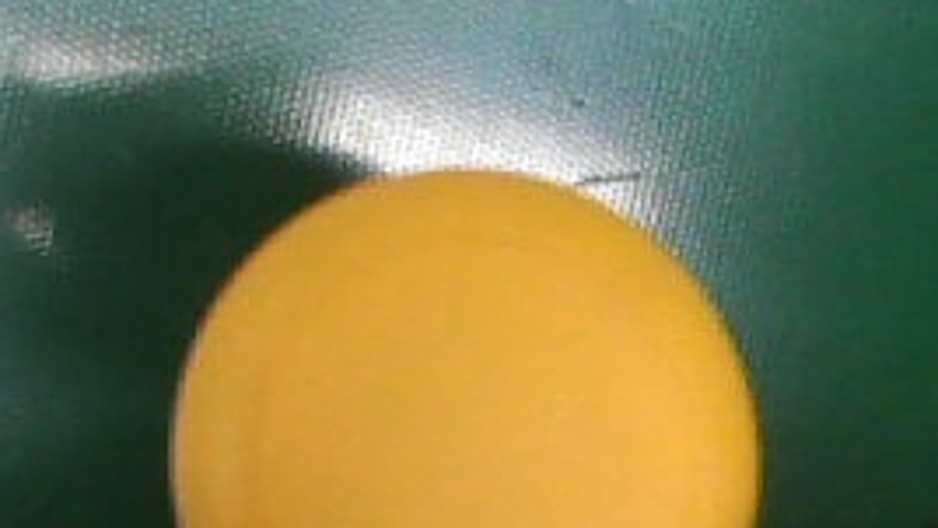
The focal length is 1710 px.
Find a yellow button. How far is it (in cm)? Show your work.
Pixel: (467, 417)
Edges: (173, 470), (757, 470)
Size in the image = 757 - 173 = 584 px
Physical size ~ 4.5 cm
Depth = focal length * physical size / size in the image = 1710 * 4.5 / 584 = 13.2 cm
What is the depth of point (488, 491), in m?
0.128
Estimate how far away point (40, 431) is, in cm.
18.1
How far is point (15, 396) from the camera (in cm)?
18.0
